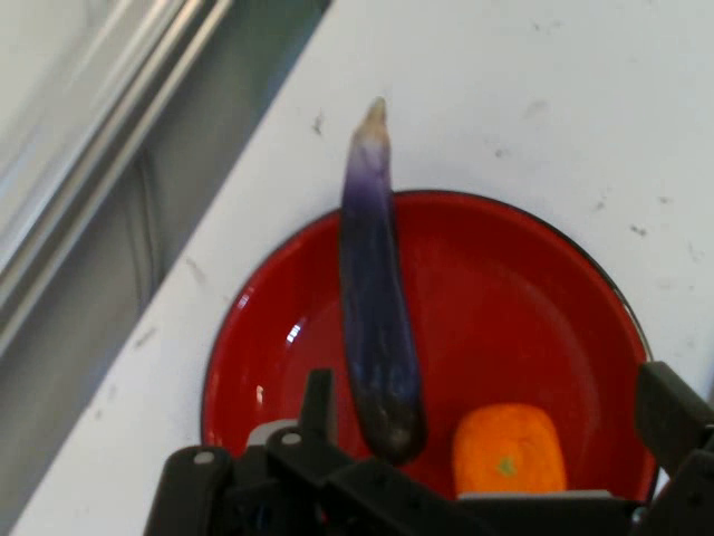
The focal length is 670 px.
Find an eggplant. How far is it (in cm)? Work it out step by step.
Pixel: (378, 303)
Endpoints: (340, 287), (402, 279)
Size in pixels = sqrt((402 - 340)**2 + (287 - 279)**2) = 63 px
True size ~ 3.4 cm
Depth = focal length * true size / size in pixels = 670 * 3.4 / 63 = 36.2 cm
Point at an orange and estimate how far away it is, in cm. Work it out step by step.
Pixel: (508, 450)
Endpoints: (452, 449), (561, 447)
Size in pixels = sqrt((561 - 452)**2 + (449 - 447)**2) = 109 px
True size ~ 5.3 cm
Depth = focal length * true size / size in pixels = 670 * 5.3 / 109 = 32.6 cm
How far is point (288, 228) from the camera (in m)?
0.445
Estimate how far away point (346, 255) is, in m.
0.369
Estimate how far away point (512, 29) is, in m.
0.455
